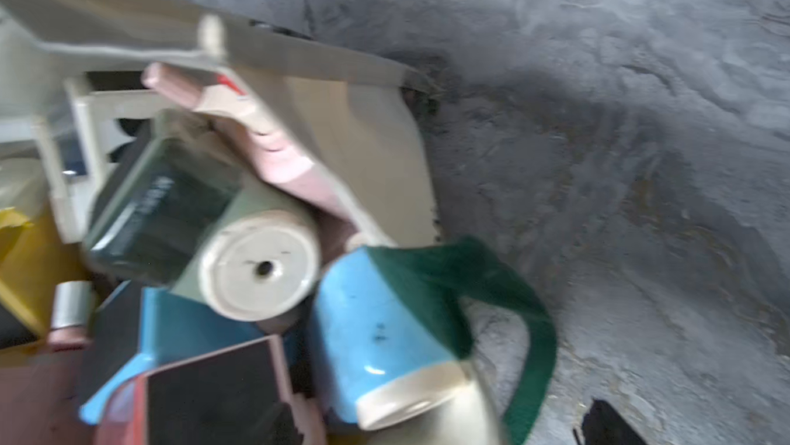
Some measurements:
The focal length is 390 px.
### Gripper's leading side when heading for the pink sharpener near x=204, y=407, camera view: right or left?
left

### From the camera's view, which side of the pink sharpener near x=204, y=407 should I push, left or right, to slide it toward the light-blue sharpener near x=379, y=345?
left

